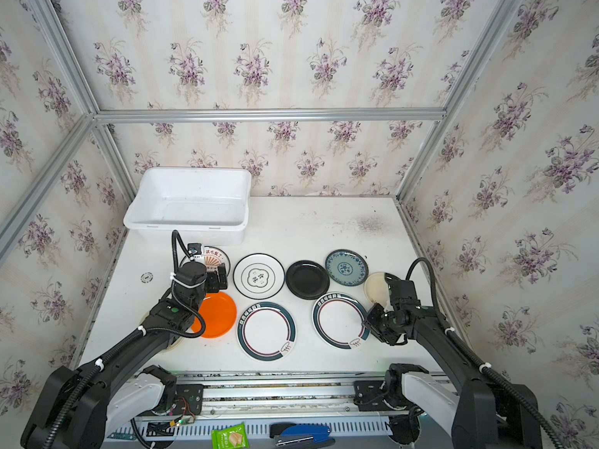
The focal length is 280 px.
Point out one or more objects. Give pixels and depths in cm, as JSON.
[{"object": "blue floral green plate", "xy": [348, 268], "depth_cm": 101.1}, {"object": "white plastic bin", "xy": [207, 207], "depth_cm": 119.8}, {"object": "aluminium frame top bar", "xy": [432, 112], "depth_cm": 99.1}, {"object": "aluminium rail base", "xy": [260, 401], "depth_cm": 75.2}, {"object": "green rimmed white plate", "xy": [266, 332], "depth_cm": 85.5}]
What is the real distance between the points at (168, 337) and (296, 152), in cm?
85.0
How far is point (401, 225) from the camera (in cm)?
116.2
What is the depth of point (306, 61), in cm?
90.3
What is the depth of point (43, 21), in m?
0.742
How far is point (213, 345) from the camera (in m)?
0.835
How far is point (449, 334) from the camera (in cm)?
53.9
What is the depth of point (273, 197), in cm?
126.7
